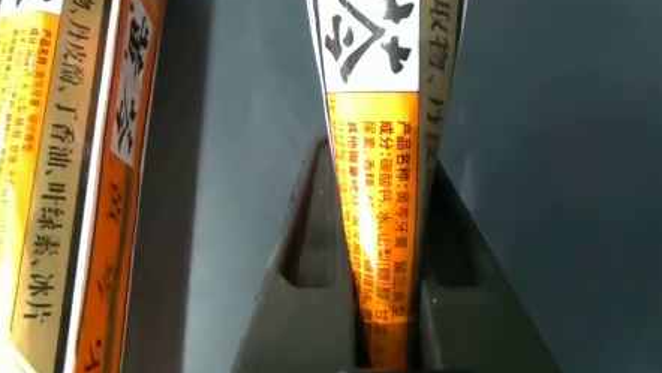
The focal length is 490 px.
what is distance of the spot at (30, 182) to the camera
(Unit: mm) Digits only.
115
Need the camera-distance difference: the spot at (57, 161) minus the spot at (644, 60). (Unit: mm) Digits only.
-104
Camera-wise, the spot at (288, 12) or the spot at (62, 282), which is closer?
spot at (62, 282)
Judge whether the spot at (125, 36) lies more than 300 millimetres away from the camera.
no
